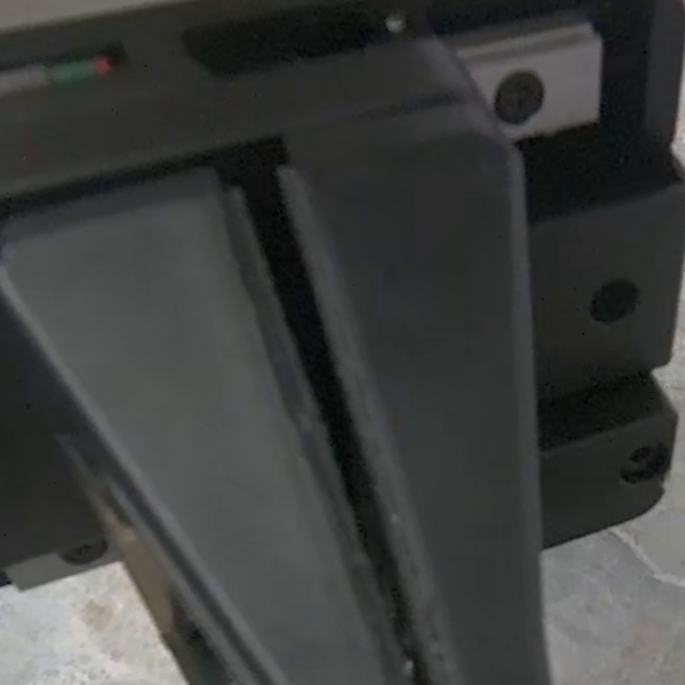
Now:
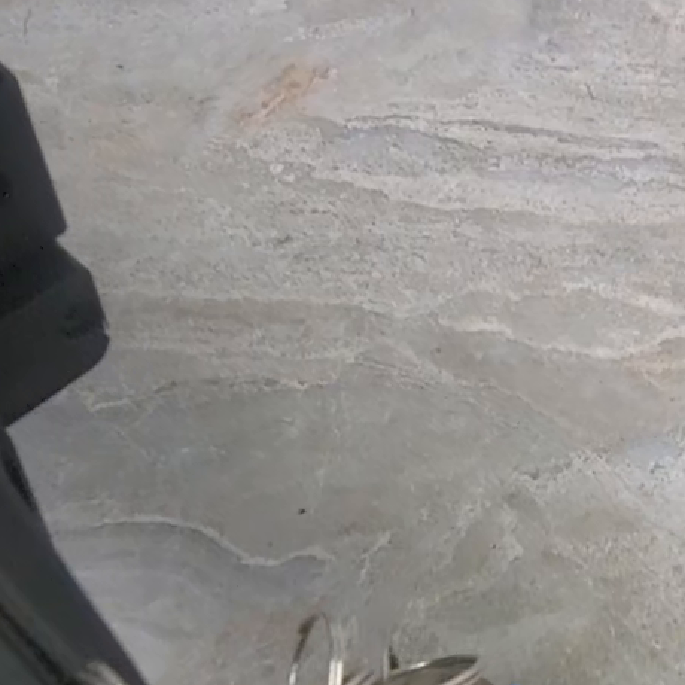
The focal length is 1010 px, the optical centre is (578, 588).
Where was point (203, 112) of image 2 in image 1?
hidden
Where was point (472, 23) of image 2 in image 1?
out of view
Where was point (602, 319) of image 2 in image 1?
out of view
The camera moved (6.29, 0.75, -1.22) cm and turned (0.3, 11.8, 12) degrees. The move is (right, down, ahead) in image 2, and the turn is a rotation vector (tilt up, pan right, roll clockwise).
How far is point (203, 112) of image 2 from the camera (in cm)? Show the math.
Match in image 1: hidden, so can't triangulate
Depth ≈ 41.7 cm
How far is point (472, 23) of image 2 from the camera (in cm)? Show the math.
Match in image 1: out of view, so can't triangulate
Depth ≈ 47.1 cm
